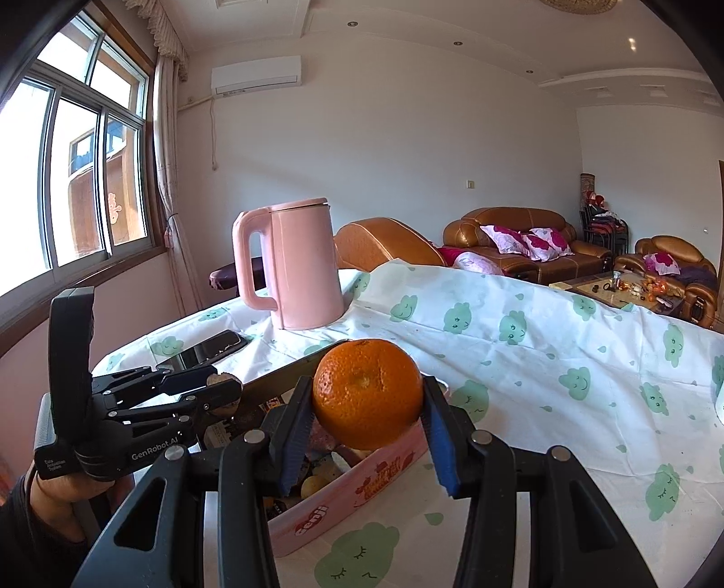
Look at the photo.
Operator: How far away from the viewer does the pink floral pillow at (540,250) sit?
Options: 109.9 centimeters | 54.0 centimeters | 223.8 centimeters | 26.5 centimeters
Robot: 223.8 centimeters
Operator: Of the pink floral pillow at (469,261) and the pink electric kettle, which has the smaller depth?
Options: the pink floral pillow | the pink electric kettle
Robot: the pink electric kettle
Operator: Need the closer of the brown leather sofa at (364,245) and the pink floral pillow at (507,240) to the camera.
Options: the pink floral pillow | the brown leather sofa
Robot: the brown leather sofa
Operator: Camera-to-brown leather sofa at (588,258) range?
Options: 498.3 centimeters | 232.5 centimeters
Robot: 232.5 centimeters
